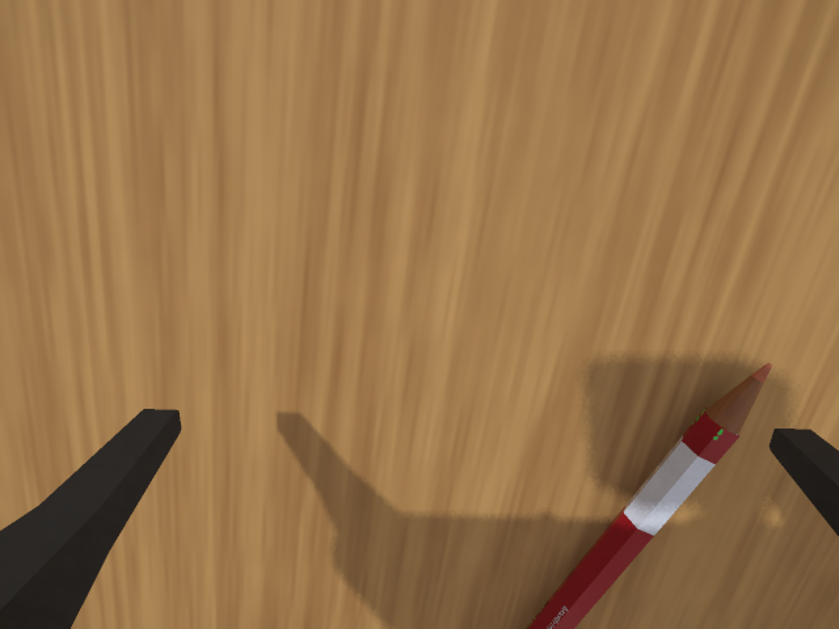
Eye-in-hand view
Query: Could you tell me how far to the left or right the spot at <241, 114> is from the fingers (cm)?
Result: 4.1 cm left.
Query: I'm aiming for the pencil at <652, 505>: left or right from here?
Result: The pencil at <652, 505>? right.
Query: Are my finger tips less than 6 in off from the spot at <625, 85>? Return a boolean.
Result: True
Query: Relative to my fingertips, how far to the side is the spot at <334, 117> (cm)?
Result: About 2.5 cm left.
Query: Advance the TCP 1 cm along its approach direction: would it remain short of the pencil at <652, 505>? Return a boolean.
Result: True
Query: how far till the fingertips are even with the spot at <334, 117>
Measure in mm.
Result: Around 29 mm forward.
